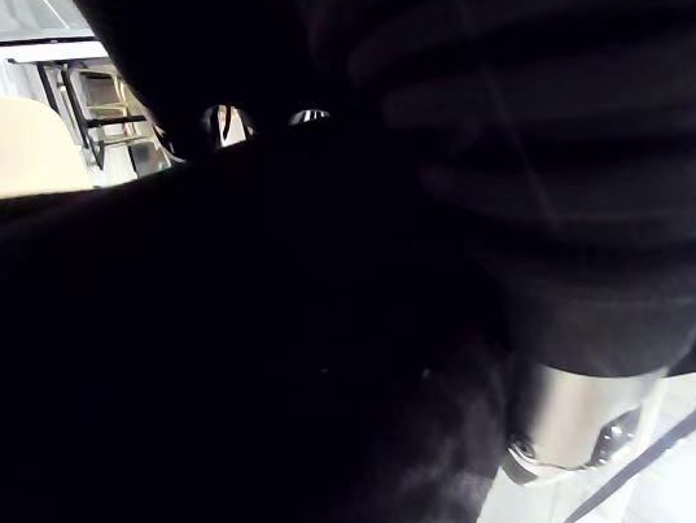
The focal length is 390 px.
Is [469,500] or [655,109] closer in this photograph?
[655,109]

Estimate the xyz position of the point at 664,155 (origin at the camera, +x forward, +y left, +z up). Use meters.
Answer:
(0.041, -0.034, 0.011)

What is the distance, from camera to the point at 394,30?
49 millimetres

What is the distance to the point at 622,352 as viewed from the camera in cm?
5.9

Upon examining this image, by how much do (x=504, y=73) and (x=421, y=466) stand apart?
0.186 ft

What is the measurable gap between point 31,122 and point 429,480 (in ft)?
2.235

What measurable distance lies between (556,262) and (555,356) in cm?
2.0

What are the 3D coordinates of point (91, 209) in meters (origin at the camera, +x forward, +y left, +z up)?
(0.089, 0.057, 0.011)

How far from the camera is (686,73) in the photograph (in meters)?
0.037

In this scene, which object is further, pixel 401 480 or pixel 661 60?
pixel 401 480

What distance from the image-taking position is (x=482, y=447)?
68 millimetres

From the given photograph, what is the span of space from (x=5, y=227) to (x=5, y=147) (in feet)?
1.916

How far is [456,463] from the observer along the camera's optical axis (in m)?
0.064

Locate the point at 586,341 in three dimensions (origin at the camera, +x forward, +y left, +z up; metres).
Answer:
(0.060, -0.038, -0.013)

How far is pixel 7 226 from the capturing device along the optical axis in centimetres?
8.9

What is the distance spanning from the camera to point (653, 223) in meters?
0.046

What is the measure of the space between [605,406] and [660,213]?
40 mm

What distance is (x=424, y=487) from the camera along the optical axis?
60 millimetres

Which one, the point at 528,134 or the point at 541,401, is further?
the point at 541,401

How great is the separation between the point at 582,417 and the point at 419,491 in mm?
35

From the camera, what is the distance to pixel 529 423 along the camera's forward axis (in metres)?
0.075
